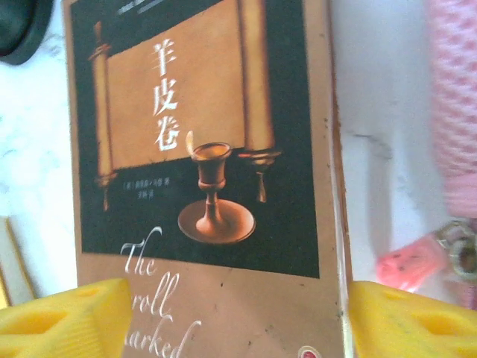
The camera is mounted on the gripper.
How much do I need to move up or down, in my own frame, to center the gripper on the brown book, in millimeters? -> Seen from the wrist camera, the brown book sits off the gripper axis vertically, at 27 mm up.
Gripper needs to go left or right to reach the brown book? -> Horizontally, the brown book is offset from the gripper to the left.
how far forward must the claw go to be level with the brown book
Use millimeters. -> Projected onto the approach axis, the distance from the fingertips to the brown book comes to 35 mm.
